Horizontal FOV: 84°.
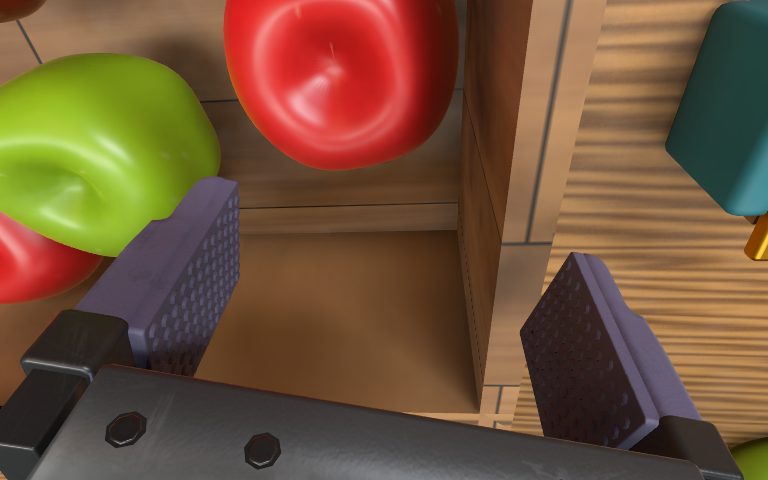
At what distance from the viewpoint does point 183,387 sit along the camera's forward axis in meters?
0.06

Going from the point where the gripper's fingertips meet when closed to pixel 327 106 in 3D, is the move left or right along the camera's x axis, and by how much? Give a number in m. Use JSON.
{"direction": "left", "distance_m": 0.027}

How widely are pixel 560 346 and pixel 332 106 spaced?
0.12 metres

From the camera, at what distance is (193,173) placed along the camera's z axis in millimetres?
230

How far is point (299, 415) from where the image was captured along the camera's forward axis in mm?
62

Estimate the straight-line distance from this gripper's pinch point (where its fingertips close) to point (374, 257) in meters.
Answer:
0.20

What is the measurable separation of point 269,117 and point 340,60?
0.120ft

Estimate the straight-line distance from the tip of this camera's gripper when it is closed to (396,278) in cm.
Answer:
18.5

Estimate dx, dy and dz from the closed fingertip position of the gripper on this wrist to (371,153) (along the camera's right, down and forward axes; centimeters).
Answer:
(-0.9, -4.4, 4.9)

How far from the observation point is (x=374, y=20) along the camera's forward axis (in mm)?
145

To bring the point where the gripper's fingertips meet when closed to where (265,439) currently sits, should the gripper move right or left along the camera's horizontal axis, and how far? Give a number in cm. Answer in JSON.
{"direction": "left", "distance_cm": 2.0}

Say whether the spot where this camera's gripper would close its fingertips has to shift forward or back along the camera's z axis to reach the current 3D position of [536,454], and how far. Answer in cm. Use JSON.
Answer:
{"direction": "back", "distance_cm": 6.6}

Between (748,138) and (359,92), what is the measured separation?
21.6cm

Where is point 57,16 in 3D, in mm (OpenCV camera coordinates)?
(-205, -140, 268)

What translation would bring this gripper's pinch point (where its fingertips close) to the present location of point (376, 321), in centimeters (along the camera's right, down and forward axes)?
(-0.9, 4.6, 15.3)

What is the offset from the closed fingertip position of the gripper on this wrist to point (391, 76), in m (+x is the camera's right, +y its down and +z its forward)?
(-0.001, -0.068, 0.026)

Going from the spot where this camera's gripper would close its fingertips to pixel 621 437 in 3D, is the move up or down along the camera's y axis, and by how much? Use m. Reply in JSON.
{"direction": "down", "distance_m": 0.033}

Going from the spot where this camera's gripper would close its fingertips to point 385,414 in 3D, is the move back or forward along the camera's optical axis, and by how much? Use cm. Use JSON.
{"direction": "back", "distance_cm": 6.6}

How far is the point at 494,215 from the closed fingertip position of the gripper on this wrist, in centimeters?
5.8

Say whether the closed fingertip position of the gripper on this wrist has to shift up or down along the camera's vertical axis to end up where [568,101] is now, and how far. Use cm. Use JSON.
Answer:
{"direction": "up", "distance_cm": 4.7}
